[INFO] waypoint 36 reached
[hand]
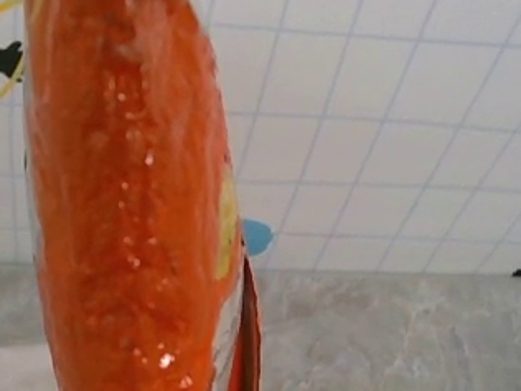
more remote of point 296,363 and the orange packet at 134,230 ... point 296,363
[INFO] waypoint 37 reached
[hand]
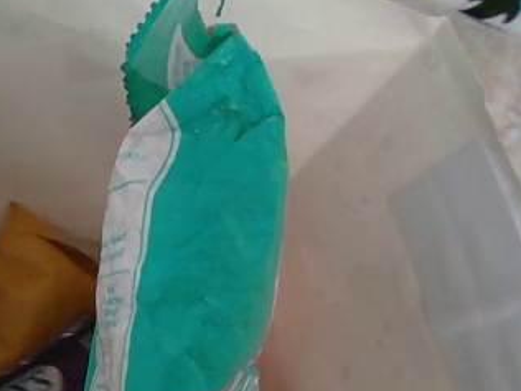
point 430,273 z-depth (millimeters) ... 192
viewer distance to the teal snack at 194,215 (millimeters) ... 86
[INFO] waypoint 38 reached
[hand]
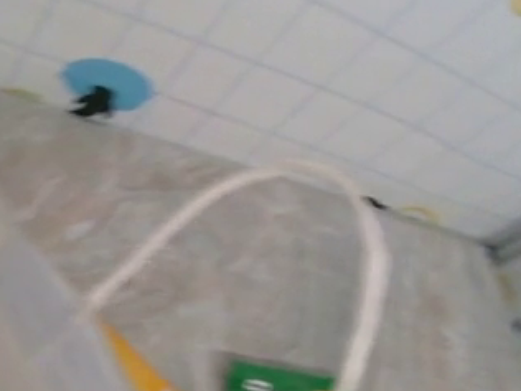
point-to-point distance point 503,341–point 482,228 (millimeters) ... 180
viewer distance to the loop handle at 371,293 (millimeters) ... 699
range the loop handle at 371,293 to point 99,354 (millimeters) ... 517
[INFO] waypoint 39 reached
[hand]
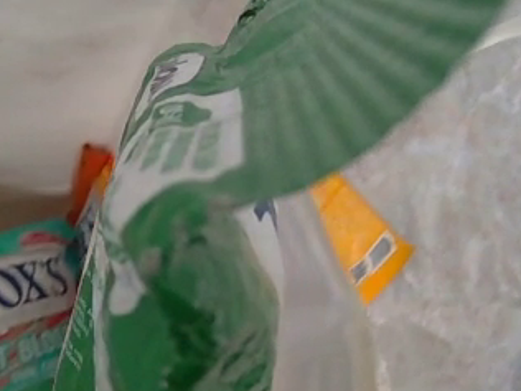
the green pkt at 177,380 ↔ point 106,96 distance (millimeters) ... 196
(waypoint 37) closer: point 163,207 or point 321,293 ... point 163,207
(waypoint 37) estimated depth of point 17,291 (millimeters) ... 255
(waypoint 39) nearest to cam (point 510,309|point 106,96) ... point 106,96
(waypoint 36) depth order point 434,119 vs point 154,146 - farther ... point 434,119
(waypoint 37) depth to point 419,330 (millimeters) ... 202
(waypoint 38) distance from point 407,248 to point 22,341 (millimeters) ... 646
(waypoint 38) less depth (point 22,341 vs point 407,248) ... point 22,341
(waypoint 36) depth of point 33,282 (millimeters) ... 639
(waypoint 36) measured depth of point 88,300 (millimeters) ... 60
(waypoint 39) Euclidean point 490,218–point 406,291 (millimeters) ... 100
